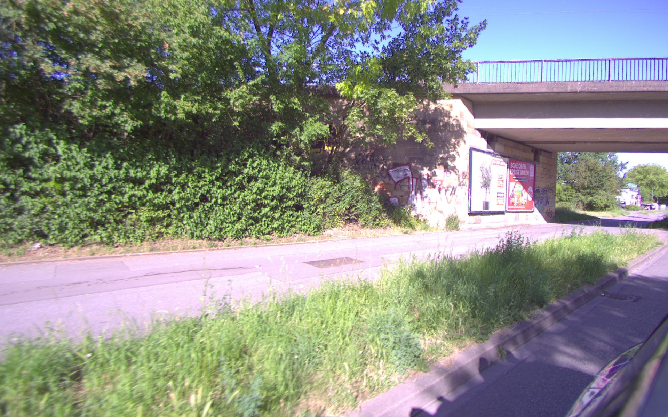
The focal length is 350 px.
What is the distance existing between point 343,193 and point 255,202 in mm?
3581

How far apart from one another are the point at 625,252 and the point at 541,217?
13200 mm

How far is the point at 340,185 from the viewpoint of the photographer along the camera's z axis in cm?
1104

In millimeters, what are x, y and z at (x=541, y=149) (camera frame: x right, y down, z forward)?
(12539, -3137, 20387)

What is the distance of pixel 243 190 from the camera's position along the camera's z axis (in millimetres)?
9208

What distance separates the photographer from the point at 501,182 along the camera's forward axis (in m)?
16.8

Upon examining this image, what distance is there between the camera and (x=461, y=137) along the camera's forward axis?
47.4 ft

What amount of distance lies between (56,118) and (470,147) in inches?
554

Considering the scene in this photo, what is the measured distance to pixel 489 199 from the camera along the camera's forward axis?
16047 millimetres

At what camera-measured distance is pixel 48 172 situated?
6.39 meters

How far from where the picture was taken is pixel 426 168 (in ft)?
47.8

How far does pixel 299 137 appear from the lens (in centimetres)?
965

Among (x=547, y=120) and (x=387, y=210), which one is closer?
(x=387, y=210)

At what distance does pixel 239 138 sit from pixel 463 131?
9409 mm

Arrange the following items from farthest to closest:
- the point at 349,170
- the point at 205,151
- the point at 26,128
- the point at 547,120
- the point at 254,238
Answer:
1. the point at 547,120
2. the point at 349,170
3. the point at 254,238
4. the point at 205,151
5. the point at 26,128

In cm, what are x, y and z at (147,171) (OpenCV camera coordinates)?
(-394, -68, 749)

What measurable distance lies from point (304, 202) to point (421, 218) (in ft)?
21.0

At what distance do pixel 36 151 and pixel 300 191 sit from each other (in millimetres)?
5768

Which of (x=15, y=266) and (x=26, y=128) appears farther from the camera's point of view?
(x=26, y=128)

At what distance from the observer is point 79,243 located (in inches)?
273

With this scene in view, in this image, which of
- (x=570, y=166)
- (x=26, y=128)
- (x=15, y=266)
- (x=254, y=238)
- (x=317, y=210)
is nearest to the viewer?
(x=15, y=266)

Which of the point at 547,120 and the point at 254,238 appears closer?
the point at 254,238

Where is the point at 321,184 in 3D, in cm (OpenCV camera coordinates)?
(-25, -59, 1073)
